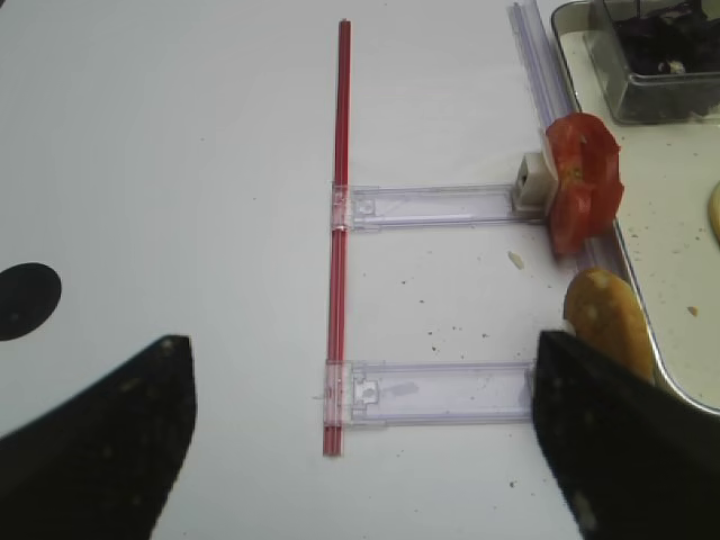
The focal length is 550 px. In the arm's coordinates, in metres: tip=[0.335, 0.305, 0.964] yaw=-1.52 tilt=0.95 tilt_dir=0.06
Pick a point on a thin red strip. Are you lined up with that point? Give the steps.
Thin red strip: pixel (340, 225)
Going straight down, the gripper lands at: (371, 512)
Gap right in the picture ~ -0.018 m
Gap up in the picture ~ 0.189 m
Picture right, in the arm's axes = (cos(yaw), sin(yaw)) = (cos(-1.52), sin(-1.52)) = (0.051, -0.999)
Picture up, in the arm's axes = (-sin(yaw), cos(yaw)) = (0.999, 0.051)
Move = gap right * picture right + gap up * picture up = -0.018 * (0.051, -0.999) + 0.189 * (0.999, 0.051) = (0.188, 0.028) m
Target = tip + move = (0.335, 0.305) + (0.188, 0.028) = (0.523, 0.333) m
Distance to move = sqrt(0.188**2 + 0.028**2) = 0.190 m
Lined up (within 0.02 m)? 0.190 >= 0.02, so no
